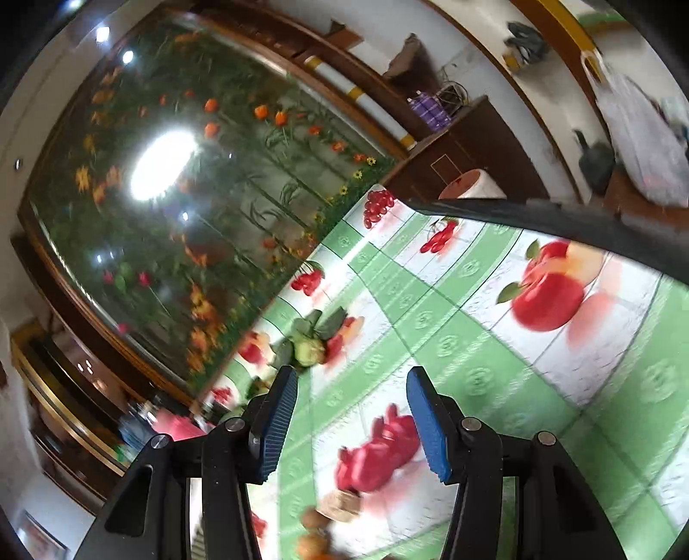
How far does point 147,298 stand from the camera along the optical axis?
1137 mm

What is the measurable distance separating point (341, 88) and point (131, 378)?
2.078m

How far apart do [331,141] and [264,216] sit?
499 millimetres

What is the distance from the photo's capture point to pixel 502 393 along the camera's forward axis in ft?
0.431

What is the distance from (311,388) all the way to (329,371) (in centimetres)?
3.7

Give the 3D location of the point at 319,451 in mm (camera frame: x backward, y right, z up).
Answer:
(-231, -26, -142)

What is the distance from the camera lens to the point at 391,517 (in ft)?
0.421

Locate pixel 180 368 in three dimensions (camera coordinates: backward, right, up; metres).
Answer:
(-1.303, -0.969, -0.360)

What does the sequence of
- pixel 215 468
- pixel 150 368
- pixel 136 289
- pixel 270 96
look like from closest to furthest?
pixel 215 468, pixel 270 96, pixel 136 289, pixel 150 368

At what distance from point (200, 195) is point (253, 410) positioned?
4.343 ft

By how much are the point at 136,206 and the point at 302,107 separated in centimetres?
98.9

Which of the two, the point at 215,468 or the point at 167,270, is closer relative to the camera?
the point at 215,468

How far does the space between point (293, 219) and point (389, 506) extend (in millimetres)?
1251

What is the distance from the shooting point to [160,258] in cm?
109.9

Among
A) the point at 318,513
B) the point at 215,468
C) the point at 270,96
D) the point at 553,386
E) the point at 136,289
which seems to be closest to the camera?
the point at 215,468

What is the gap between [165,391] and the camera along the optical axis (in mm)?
1253

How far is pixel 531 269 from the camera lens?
16.2 centimetres

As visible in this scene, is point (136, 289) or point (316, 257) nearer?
point (316, 257)

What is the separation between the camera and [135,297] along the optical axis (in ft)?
3.666

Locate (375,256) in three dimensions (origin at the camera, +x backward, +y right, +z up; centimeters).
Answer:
(-44.2, 4.9, 8.4)

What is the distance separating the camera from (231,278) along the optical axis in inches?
48.48

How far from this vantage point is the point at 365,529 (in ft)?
0.436
